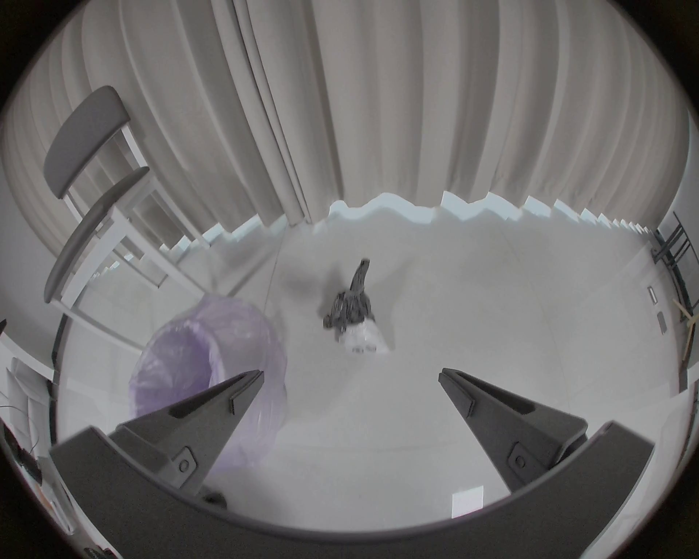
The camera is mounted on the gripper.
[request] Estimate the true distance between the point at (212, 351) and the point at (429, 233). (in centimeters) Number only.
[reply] 63
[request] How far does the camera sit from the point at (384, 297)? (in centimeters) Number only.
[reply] 48
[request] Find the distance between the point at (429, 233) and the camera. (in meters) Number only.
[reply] 0.58
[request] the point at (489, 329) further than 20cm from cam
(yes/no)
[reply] Yes
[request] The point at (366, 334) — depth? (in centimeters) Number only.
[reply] 37
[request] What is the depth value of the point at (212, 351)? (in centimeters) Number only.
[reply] 20
